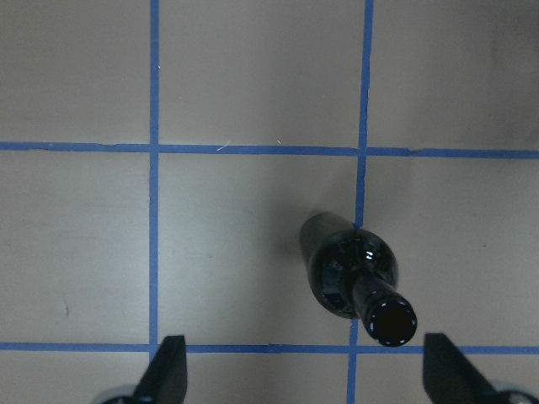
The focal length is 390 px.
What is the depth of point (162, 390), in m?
0.12
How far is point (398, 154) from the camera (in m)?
0.45
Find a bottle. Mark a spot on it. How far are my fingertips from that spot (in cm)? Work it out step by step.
Where the fingertips would meet: at (302, 343), depth ≈ 16.0 cm
Bottle: at (352, 271), depth ≈ 28.1 cm
Ahead = object depth - fingertip depth = 28.1 - 16.0 = 12.1 cm
Right of the fingertips ≈ 4.5 cm
Down from the fingertips ≈ -0.8 cm
Distance = √(ahead² + right² + down²) = √(12.1² + 4.5² + (-0.8)²) = 12.9 cm
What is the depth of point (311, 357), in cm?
47.1
